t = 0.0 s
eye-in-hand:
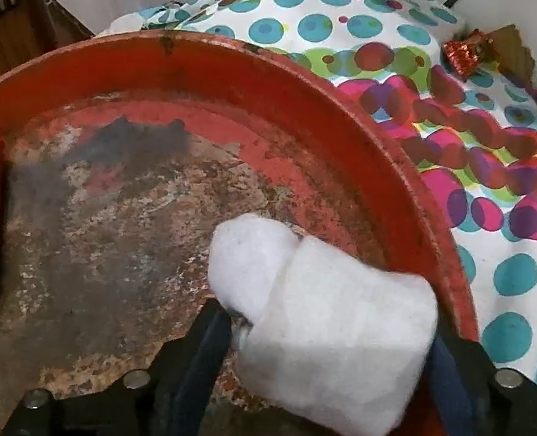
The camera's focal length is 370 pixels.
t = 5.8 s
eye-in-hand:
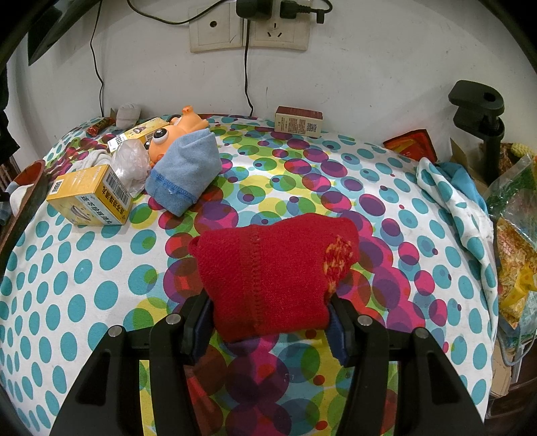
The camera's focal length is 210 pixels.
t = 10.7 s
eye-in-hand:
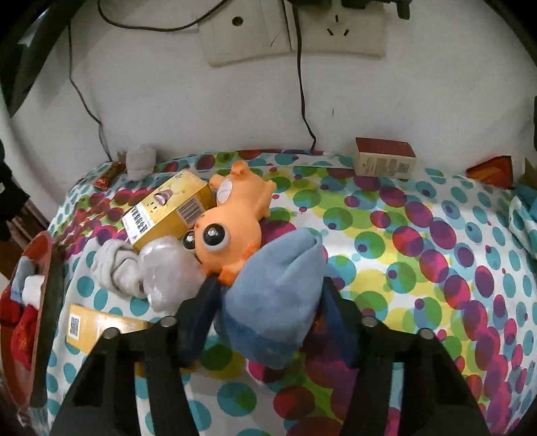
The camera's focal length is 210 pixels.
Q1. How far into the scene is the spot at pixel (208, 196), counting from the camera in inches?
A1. 7.1

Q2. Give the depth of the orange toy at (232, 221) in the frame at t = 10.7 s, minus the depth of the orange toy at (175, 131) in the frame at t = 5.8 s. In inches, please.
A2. -6.7

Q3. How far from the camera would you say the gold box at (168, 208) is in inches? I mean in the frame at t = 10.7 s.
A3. 6.4

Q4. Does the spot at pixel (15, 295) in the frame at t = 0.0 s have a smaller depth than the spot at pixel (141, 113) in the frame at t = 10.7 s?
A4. yes

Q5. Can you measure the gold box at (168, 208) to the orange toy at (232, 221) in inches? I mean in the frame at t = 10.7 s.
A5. 3.0

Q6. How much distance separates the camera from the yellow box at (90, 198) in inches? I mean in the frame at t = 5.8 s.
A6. 7.2

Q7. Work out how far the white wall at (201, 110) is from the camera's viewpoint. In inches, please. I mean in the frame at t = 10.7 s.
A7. 9.2

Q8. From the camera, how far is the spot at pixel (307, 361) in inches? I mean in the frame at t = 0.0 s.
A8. 3.8

